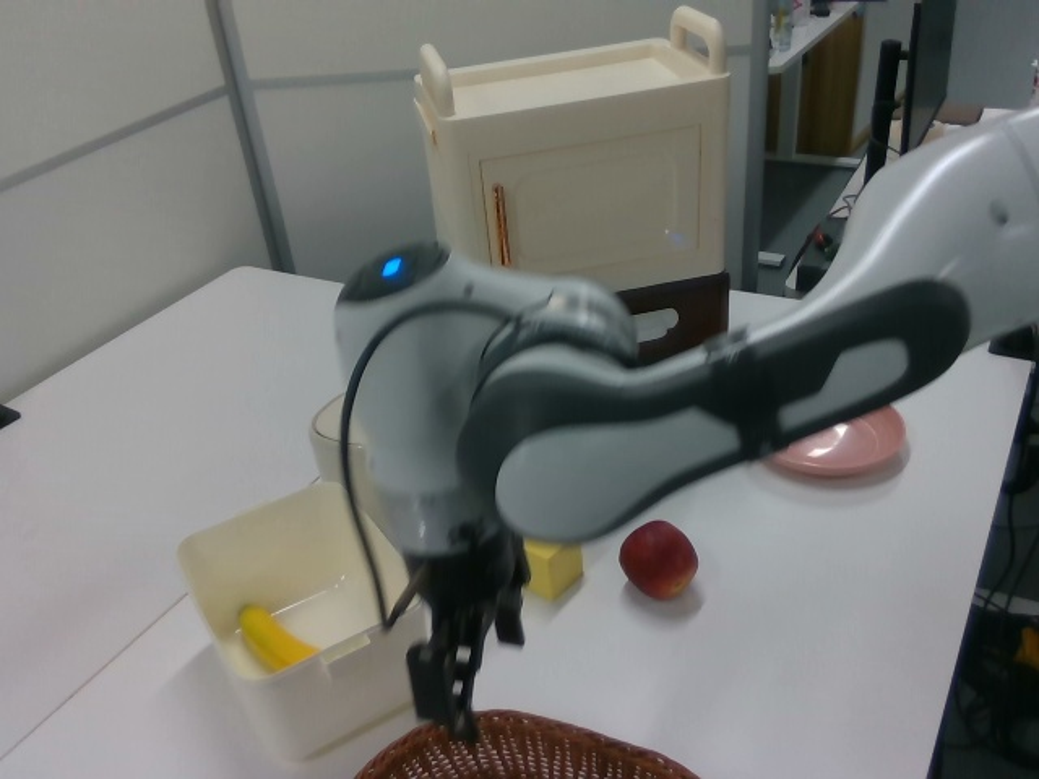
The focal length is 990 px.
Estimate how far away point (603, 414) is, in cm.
48.0
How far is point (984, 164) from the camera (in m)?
0.496
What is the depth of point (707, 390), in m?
0.477
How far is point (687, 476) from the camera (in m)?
0.500
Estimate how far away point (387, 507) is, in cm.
61.9
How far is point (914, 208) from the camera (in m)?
0.497
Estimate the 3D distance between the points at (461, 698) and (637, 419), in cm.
29.4
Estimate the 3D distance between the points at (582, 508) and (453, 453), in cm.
12.5
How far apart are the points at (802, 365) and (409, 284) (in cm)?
21.4
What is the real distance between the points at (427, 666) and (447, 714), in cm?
3.9
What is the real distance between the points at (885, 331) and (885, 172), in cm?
11.0
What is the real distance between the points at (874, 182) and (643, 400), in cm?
18.1
